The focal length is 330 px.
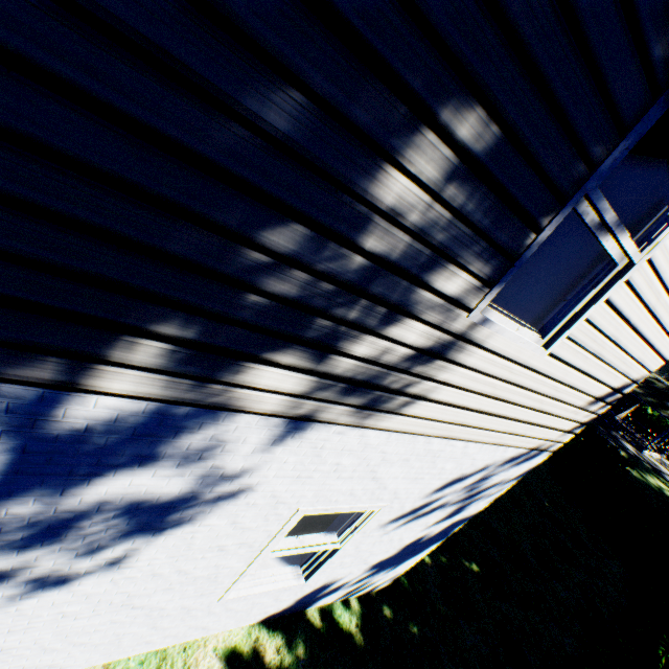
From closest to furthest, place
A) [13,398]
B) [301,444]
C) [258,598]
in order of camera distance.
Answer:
[13,398] → [301,444] → [258,598]

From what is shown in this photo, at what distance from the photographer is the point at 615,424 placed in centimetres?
3338

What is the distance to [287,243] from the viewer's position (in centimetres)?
125

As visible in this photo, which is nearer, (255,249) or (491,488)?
(255,249)

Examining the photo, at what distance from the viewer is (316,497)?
8.54 ft

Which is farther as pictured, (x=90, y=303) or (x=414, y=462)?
(x=414, y=462)

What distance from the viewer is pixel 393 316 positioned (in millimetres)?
1685

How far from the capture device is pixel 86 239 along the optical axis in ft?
3.35

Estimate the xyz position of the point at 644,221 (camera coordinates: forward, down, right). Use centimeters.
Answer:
(220, -75, 204)

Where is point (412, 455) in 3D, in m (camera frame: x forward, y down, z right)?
(2.74, 0.99, 0.64)

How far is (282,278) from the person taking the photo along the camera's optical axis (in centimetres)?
134

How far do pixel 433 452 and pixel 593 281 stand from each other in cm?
174

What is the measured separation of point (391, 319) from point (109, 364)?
1.24 meters

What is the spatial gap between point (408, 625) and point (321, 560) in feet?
9.21

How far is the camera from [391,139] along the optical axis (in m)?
1.16

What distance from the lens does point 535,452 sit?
382 cm

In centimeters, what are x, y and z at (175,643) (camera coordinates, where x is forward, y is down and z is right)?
(353, 326, -168)

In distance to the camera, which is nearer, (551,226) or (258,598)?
(551,226)

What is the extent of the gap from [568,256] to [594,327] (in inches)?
90.6

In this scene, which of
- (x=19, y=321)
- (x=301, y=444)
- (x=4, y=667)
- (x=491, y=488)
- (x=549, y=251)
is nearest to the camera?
(x=19, y=321)

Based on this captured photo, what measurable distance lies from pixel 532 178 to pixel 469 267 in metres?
0.45

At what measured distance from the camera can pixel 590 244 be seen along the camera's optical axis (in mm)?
4137

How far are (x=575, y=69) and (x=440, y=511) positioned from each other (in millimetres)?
4108
